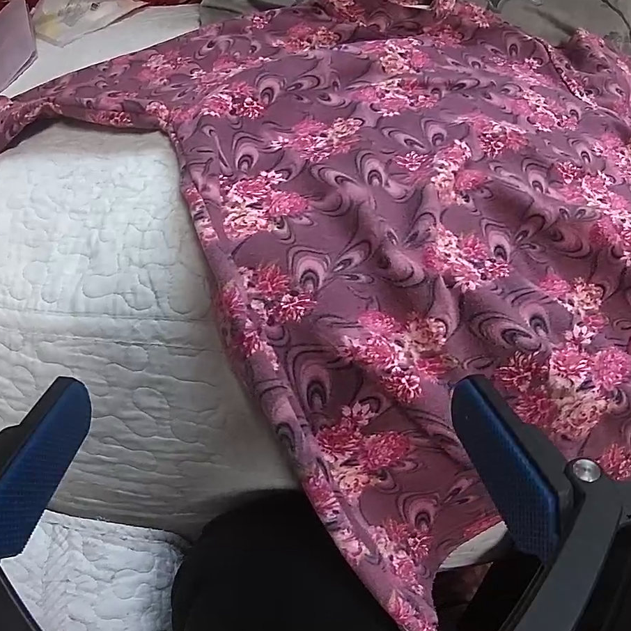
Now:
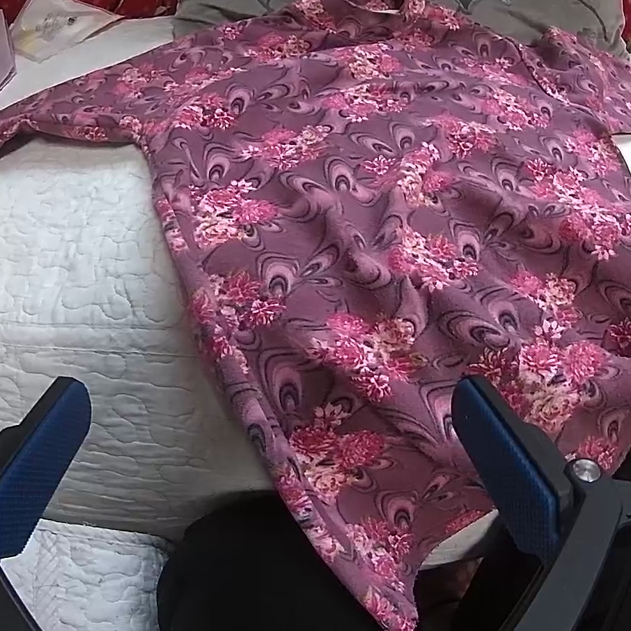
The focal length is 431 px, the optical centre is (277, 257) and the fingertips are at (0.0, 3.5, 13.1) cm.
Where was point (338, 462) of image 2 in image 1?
[362, 463]
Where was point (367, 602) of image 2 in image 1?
[390, 606]
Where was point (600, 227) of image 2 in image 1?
[629, 233]
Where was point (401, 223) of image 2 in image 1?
[434, 221]
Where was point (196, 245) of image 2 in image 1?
[225, 236]
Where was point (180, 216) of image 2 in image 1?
[210, 206]
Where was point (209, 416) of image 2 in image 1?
[233, 412]
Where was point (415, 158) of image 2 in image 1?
[448, 155]
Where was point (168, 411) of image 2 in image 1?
[190, 405]
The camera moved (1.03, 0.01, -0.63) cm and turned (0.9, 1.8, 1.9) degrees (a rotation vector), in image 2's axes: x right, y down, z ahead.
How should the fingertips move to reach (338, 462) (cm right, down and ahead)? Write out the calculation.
Same point in image 1: (362, 463)
Lens distortion: too large to triangulate
Depth ≈ 22.1 cm
Right of the camera ≈ 3.4 cm
Down from the camera ≈ 11.6 cm
Offset = (right, down, depth) − fingertips = (3.4, 11.6, 22.1) − (0.0, 3.5, 13.1) = (3.4, 8.1, 9.0) cm
Between the fingers? no
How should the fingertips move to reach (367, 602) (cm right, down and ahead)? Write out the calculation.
Same point in image 1: (390, 606)
Lens distortion: too large to triangulate
Depth ≈ 14.4 cm
Right of the camera ≈ 4.0 cm
Down from the camera ≈ 15.5 cm
Offset = (right, down, depth) − fingertips = (4.0, 15.5, 14.4) − (0.0, 3.5, 13.1) = (4.0, 12.0, 1.3) cm
Between the fingers? no
